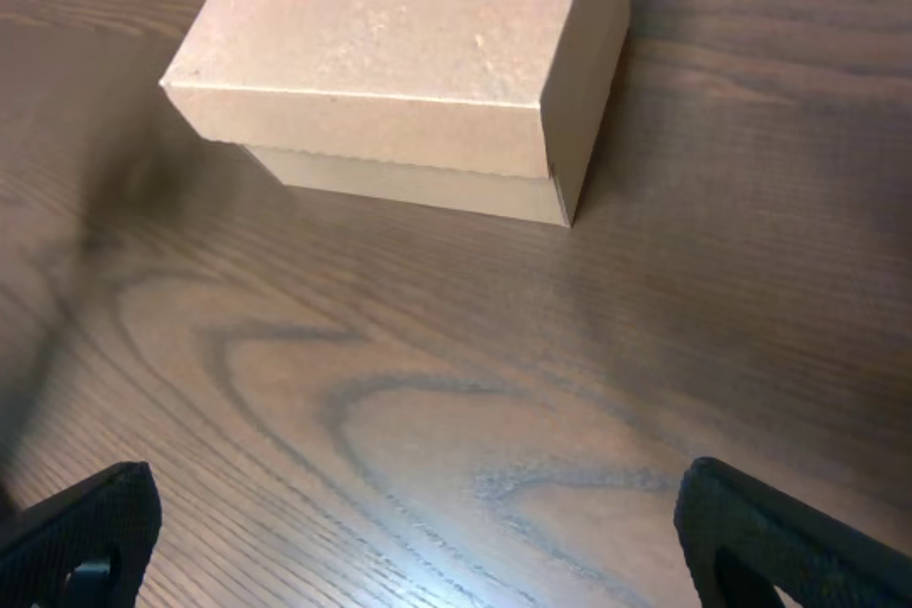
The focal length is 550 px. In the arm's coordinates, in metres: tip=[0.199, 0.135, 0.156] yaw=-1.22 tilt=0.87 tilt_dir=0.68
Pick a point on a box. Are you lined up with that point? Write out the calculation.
Box: pixel (424, 102)
Where the gripper would land if lowered straight down: (555, 513)
Gap right in the picture ≈ -0.021 m
Gap up in the picture ≈ 0.147 m
Picture right, in the arm's axes = (cos(yaw), sin(yaw)) = (cos(-1.22), sin(-1.22)) = (0.344, -0.939)
Picture up, in the arm's axes = (-sin(yaw), cos(yaw)) = (0.939, 0.344)
Move = gap right × picture right + gap up × picture up = -0.021 × (0.344, -0.939) + 0.147 × (0.939, 0.344) = (0.131, 0.070) m
New position = tip + move = (0.199, 0.135) + (0.131, 0.070) = (0.330, 0.205) m
Distance to move = √(0.131² + 0.070²) = 0.149 m
Lined up (within 0.02 m)? 0.149 ≥ 0.02, so no
